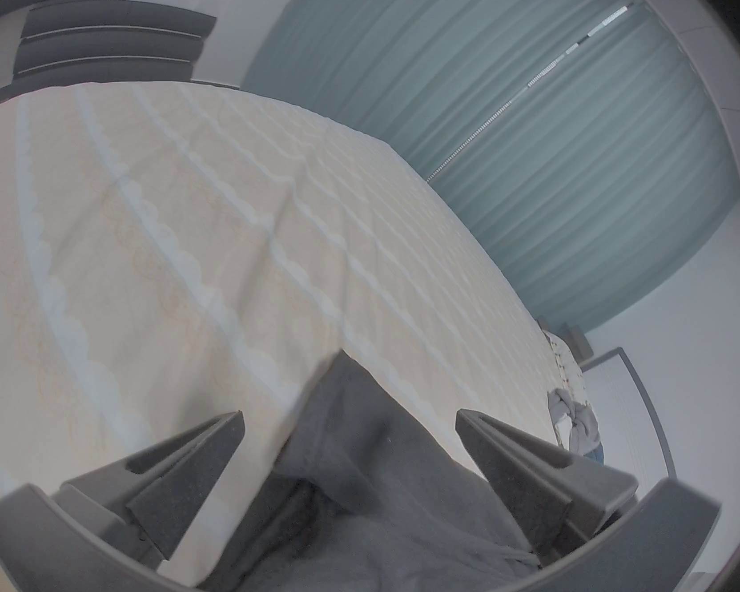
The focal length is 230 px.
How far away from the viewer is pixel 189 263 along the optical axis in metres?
0.119

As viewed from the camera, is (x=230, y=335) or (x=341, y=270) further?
(x=341, y=270)

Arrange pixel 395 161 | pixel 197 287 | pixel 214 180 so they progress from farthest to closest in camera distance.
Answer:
pixel 395 161
pixel 214 180
pixel 197 287

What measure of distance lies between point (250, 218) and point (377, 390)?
0.172 metres

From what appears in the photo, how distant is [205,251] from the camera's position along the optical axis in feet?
0.431

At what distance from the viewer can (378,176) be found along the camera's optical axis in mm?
530

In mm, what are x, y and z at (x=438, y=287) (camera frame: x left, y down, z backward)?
(-112, -15, -373)

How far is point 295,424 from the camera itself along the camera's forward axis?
11.8 cm

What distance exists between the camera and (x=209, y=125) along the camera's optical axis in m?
0.209

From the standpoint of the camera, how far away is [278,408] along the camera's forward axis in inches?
4.59

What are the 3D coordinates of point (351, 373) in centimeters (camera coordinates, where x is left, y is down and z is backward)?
(1.2, 5.2, -14.8)

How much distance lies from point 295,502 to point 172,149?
0.297 m

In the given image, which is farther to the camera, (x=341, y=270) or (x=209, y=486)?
(x=341, y=270)

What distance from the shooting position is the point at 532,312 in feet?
5.126

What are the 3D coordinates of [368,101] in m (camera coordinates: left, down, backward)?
(-0.016, -1.218, -1.189)

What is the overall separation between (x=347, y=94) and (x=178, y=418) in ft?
5.746

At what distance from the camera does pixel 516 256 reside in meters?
1.405

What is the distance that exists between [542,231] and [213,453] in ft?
5.729

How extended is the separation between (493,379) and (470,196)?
1306 millimetres

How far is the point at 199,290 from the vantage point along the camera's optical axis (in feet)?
0.381

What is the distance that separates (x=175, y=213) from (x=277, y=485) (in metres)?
0.187

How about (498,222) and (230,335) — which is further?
(498,222)

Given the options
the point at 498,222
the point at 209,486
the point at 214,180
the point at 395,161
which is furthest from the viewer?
the point at 498,222
